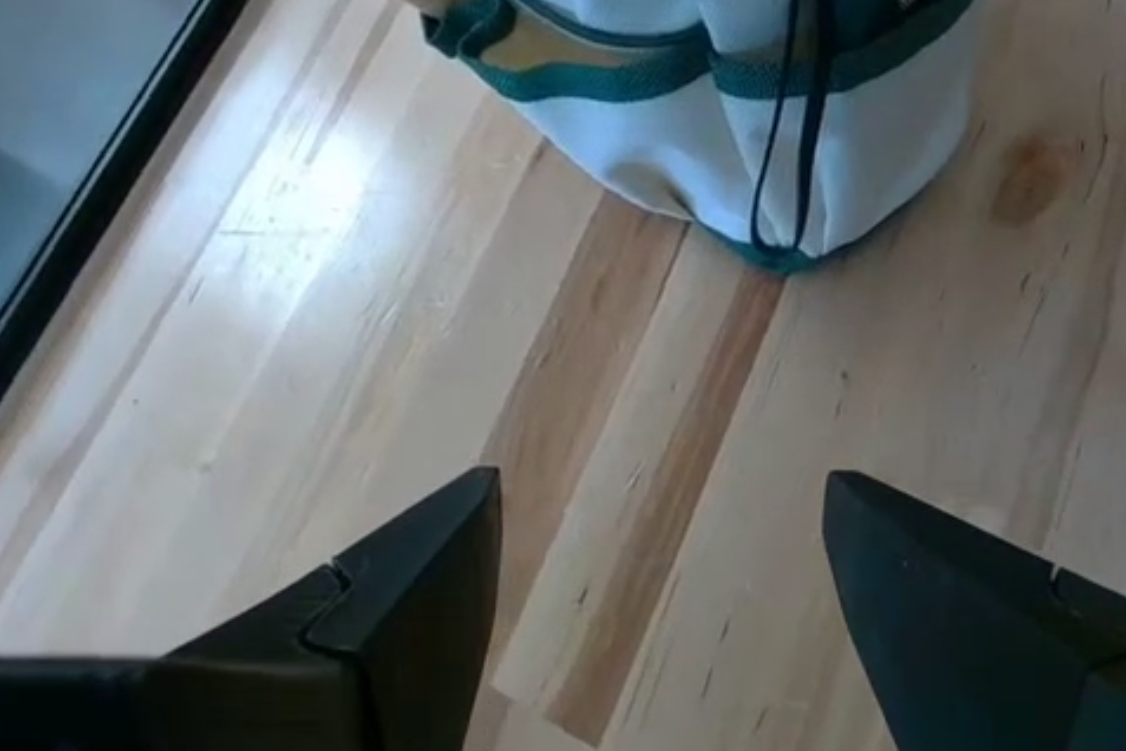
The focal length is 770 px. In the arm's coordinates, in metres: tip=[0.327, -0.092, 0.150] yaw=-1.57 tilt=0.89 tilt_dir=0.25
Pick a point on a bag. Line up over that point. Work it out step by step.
Bag: at (775, 88)
Going straight down, the gripper lands at: (766, 660)
Error right in the picture ≈ 0.027 m
Error up in the picture ≈ 0.117 m
Picture right, in the arm's axes = (cos(yaw), sin(yaw)) = (cos(-1.57), sin(-1.57)) = (0.001, -1.000)
Picture up, in the arm's axes = (-sin(yaw), cos(yaw)) = (1.000, 0.001)
Move = error right × picture right + error up × picture up = 0.027 × (0.001, -1.000) + 0.117 × (1.000, 0.001) = (0.117, -0.027) m
Goal = tip + move = (0.327, -0.092) + (0.117, -0.027) = (0.444, -0.119) m
Length of the move = √(0.117² + (-0.027)²) = 0.120 m
Already lined up (within 0.02 m)? 0.120 ≥ 0.02, so no
